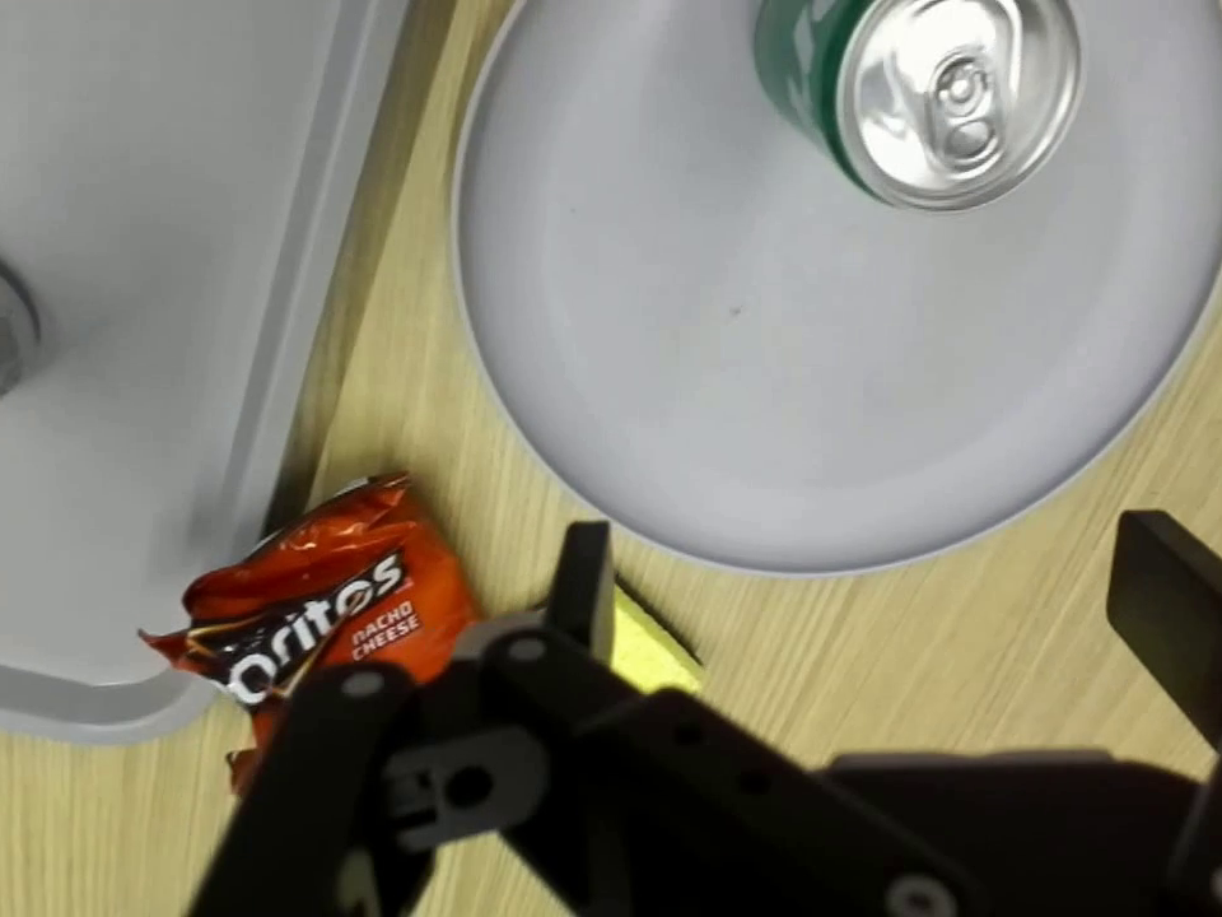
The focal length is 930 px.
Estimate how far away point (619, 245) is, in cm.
31.5
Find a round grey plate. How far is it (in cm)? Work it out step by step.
Pixel: (834, 382)
Edges: (462, 287), (1213, 287)
Size in pixels = 1213 - 462 = 751 px
Real size: about 26.4 cm
Distance = focal length * real size / size in pixels = 930 * 26.4 / 751 = 32.7 cm
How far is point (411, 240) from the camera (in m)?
0.313
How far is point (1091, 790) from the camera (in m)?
0.089
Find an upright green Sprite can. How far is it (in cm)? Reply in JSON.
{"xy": [960, 103], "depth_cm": 20.0}
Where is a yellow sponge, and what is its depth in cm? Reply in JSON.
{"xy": [651, 647], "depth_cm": 38.7}
